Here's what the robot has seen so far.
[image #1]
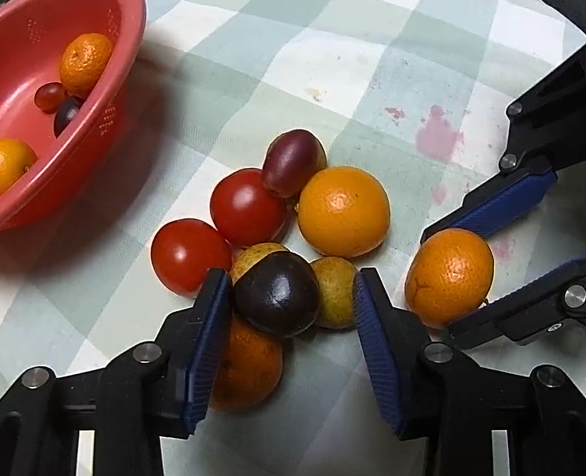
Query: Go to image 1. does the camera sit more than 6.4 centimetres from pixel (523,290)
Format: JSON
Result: {"result": true}
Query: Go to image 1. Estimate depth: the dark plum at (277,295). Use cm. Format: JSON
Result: {"result_cm": 11.7}
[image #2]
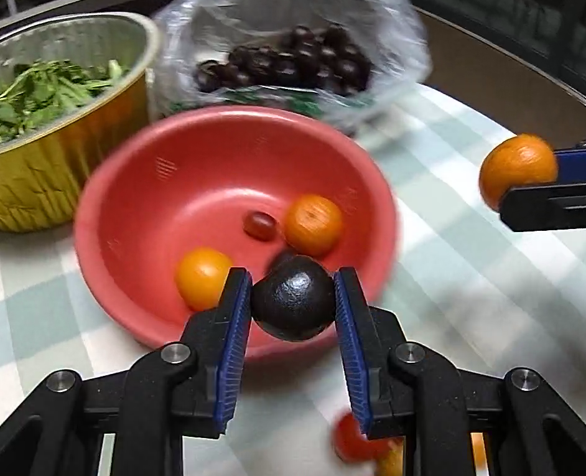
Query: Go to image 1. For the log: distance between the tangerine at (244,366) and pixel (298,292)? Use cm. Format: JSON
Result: {"result_cm": 3.1}
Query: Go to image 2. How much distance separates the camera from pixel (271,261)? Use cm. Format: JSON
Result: {"result_cm": 25.9}
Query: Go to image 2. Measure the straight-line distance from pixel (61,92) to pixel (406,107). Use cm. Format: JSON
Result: {"result_cm": 36.2}
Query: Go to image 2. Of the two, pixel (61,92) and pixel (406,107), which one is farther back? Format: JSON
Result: {"result": "pixel (406,107)"}
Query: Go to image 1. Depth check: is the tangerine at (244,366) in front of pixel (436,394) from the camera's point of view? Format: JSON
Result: {"result": false}
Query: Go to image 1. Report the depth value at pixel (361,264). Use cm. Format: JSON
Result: {"result_cm": 15.8}
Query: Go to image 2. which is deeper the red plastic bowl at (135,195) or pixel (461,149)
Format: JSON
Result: {"result": "pixel (461,149)"}
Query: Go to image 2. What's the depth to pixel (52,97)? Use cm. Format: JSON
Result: {"result_cm": 27.1}
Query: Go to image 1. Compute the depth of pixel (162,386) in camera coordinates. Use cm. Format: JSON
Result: {"result_cm": 7.5}
